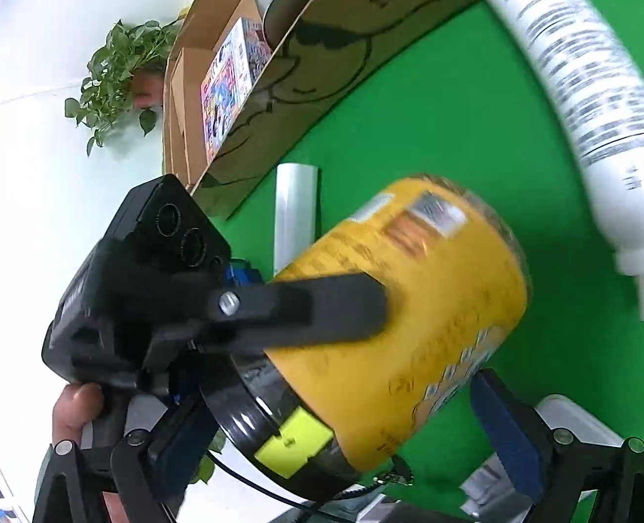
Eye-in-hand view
Prompt: Do you have the cardboard box in sight?
Response: Yep.

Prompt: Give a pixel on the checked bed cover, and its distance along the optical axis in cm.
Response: No checked bed cover visible.

Prompt: Distance of the spot at (446, 149) from the lens? Report lengths in cm. Just the number.
Response: 13.4

Prompt: Judge whether the jar at pixel (423, 336) lies more than 9.2 cm away from the camera.
Response: Nope.

